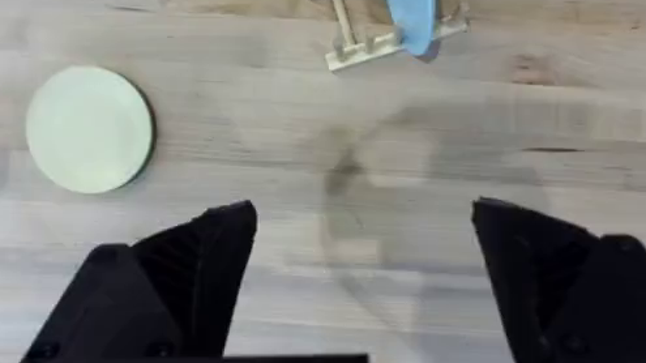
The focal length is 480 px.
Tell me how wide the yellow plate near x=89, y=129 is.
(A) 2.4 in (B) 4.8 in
B
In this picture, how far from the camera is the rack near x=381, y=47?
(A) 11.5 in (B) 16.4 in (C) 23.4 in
B
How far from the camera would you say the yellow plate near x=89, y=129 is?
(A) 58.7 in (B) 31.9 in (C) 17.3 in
C
